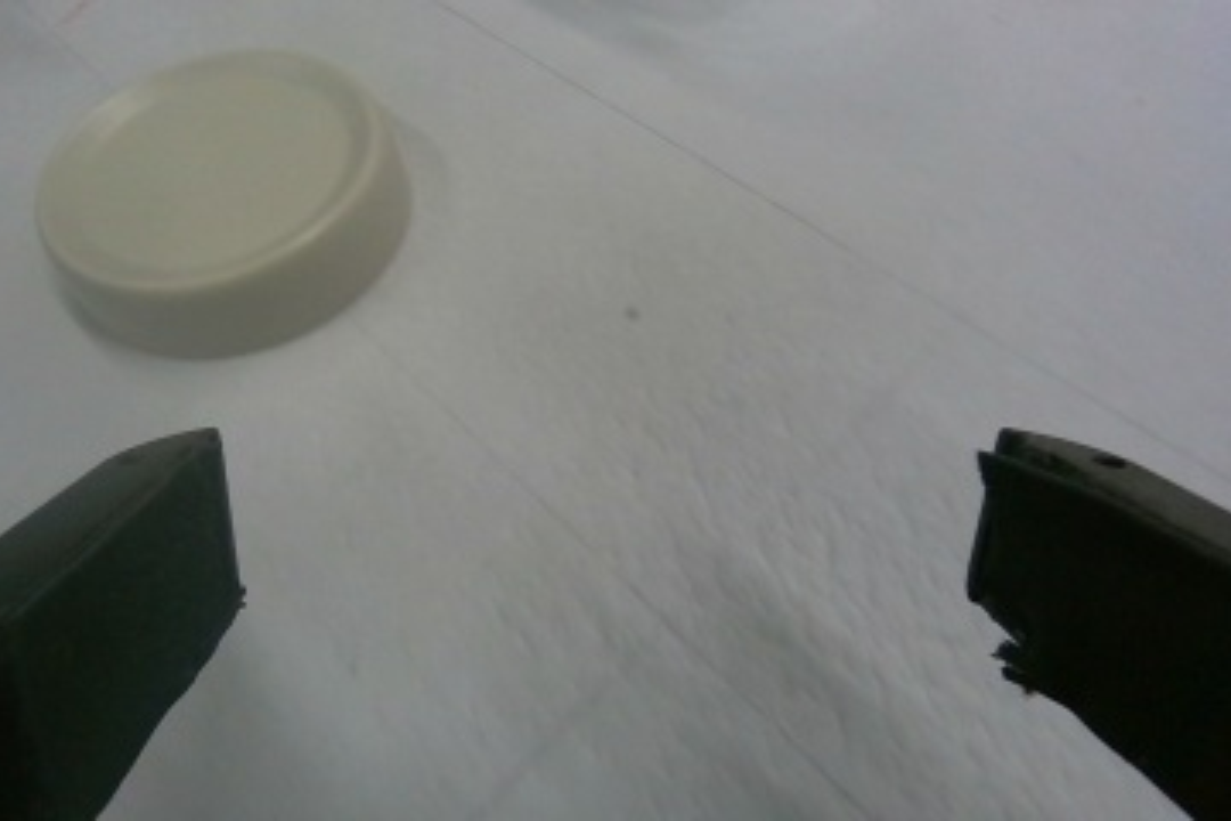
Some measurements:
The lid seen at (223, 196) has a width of 8 cm.
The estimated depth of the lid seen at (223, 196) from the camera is 17 cm.
